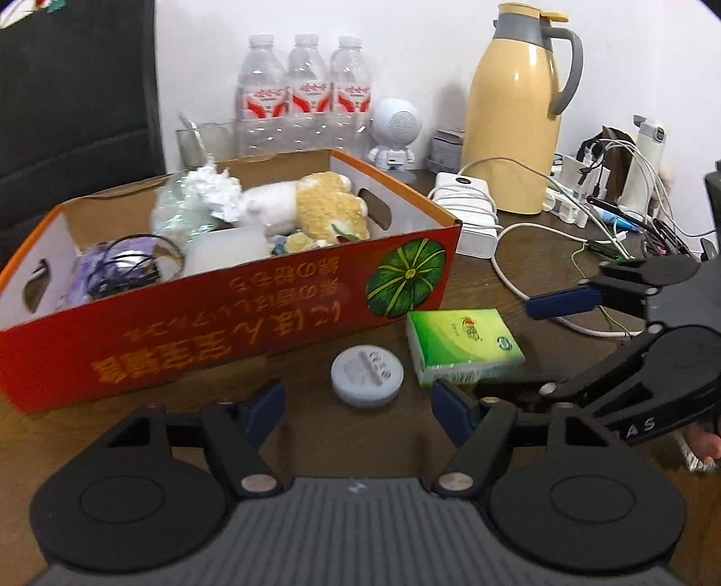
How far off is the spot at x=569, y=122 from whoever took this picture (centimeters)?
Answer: The spot at x=569, y=122 sits about 64.0 centimeters away.
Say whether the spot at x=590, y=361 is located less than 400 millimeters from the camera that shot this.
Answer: Yes.
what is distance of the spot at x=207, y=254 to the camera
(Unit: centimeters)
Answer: It's 22.0 centimeters away.
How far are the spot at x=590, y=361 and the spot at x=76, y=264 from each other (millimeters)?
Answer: It's about 487 millimeters.
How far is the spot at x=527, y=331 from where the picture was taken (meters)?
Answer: 0.235 meters or so.
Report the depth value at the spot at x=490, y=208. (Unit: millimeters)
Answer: Depth: 342 millimeters.
